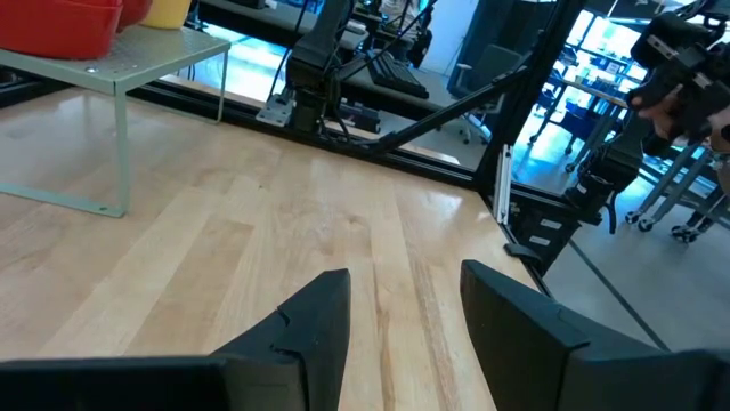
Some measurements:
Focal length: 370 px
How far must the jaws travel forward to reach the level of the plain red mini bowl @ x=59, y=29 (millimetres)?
about 215 mm

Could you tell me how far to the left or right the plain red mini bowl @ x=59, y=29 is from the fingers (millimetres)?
left: 249 mm

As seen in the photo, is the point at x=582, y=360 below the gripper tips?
yes

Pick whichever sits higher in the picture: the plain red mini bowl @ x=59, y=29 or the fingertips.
the plain red mini bowl @ x=59, y=29

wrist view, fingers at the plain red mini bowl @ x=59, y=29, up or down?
up

